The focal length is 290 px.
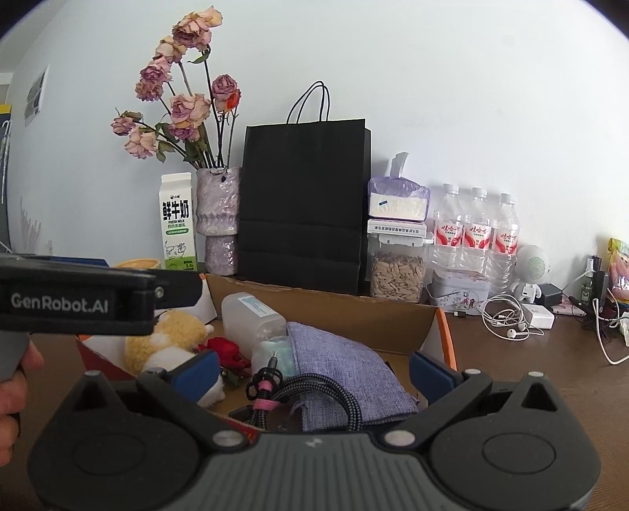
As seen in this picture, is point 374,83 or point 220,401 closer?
point 220,401

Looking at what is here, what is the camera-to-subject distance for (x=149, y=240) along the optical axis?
82.0 centimetres

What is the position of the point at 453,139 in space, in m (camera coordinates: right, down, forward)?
(0.284, -0.295, 0.501)

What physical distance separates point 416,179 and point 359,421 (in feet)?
1.677

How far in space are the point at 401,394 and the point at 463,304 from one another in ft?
1.027

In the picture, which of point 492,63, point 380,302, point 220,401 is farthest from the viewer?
point 492,63

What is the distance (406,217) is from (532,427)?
0.448 m

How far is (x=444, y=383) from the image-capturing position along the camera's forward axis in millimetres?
97

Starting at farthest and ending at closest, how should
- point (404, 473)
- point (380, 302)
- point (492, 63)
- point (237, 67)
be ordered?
1. point (237, 67)
2. point (492, 63)
3. point (380, 302)
4. point (404, 473)

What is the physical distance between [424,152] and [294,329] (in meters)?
0.466

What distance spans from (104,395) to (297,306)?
31.4cm

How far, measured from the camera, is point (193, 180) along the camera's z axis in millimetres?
700

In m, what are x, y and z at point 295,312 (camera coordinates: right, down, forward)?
(-0.026, 0.038, 0.378)

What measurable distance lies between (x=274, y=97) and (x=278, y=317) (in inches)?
21.39

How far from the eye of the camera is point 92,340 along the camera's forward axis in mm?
225

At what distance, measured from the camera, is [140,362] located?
0.234m

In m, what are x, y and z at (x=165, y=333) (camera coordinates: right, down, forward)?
(-0.150, 0.051, 0.263)

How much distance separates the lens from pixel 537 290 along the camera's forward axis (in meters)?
0.491

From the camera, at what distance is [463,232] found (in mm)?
518

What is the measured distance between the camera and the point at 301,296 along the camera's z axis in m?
0.368

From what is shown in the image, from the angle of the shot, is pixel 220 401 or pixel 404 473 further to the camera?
pixel 220 401

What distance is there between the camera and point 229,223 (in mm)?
591

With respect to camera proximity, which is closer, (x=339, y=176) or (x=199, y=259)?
(x=339, y=176)
